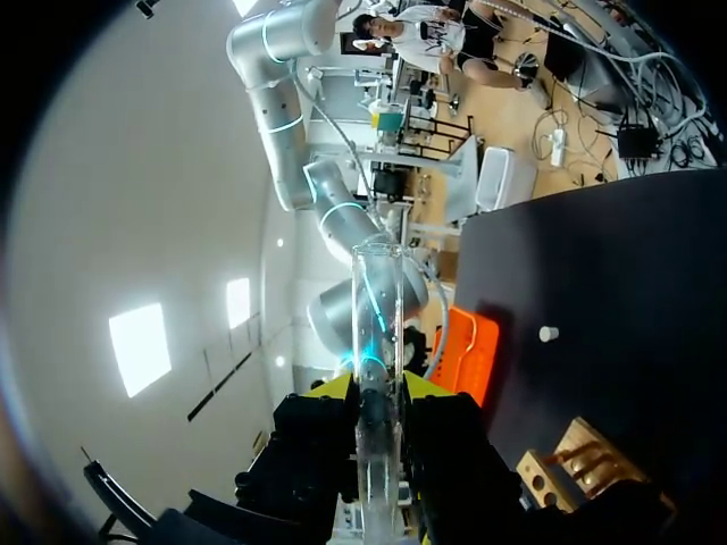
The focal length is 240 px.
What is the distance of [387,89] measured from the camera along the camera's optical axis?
336.7 cm

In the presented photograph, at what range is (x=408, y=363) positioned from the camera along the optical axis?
227.8 cm

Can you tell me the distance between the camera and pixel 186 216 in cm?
164.0

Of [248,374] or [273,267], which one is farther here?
[273,267]

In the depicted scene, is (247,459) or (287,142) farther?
(247,459)

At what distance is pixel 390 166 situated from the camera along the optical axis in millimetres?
3921

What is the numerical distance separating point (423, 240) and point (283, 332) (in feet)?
11.16

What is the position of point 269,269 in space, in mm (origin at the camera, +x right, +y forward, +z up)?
(-1806, 3840, 252)

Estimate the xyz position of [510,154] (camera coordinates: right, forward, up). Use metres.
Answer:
(0.770, 1.077, 0.741)

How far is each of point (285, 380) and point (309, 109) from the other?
6447 mm

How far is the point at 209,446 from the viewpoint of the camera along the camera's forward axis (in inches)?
68.09

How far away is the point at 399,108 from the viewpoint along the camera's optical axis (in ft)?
10.16

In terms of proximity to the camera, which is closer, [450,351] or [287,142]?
[287,142]

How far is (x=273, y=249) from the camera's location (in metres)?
3.92

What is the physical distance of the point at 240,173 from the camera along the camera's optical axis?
98.79 inches

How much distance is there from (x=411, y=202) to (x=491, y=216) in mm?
4361

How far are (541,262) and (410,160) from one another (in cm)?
220.5

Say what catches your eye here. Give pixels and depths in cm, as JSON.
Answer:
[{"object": "tube", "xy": [375, 301], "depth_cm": 10.0}]
